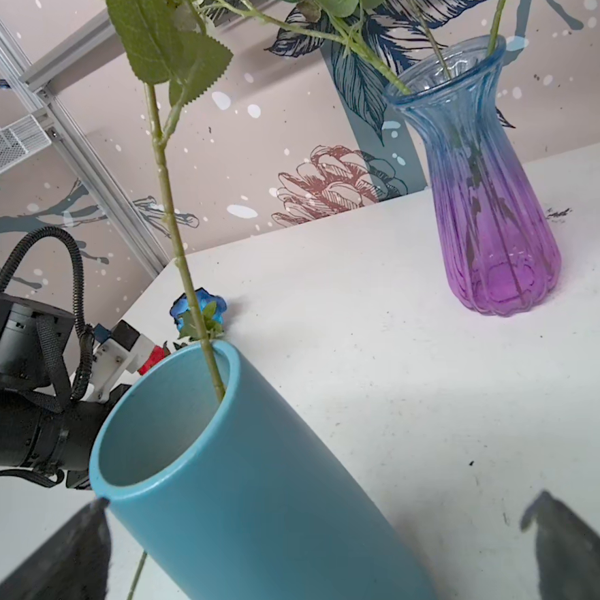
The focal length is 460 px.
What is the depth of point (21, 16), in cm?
80.4
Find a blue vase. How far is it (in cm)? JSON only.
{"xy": [224, 484], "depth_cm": 16.5}
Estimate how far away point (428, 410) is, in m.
0.399
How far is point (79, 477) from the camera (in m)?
0.424
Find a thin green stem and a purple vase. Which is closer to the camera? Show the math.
Thin green stem: at (174, 116), depth: about 19.0 cm
Purple vase: at (496, 240), depth: about 40.2 cm
Depths: 19.0 < 40.2
Closer to the camera: thin green stem
